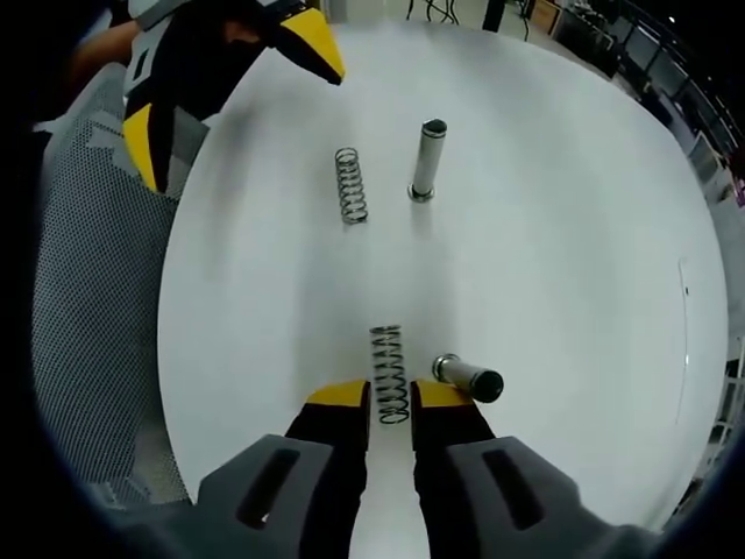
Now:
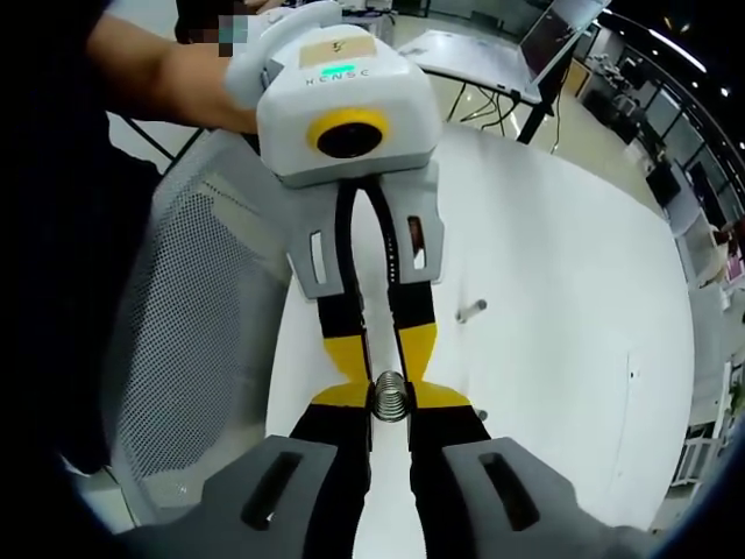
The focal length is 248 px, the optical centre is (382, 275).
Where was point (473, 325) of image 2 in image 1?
[444, 199]
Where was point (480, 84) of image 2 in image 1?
out of view
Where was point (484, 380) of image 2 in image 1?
[488, 300]
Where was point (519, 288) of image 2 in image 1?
[515, 147]
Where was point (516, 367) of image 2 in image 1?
[543, 271]
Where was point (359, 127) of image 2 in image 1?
moved
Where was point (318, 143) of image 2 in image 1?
out of view
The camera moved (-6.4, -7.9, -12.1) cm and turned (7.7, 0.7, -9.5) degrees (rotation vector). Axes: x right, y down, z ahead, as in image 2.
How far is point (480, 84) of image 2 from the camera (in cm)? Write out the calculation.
Match in image 1: out of view, so can't triangulate
Depth by eye ≈ 27.4 cm
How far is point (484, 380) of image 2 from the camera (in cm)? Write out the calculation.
Match in image 1: (488, 300)
Lens distortion: too large to triangulate
Depth by eye ≈ 24.9 cm
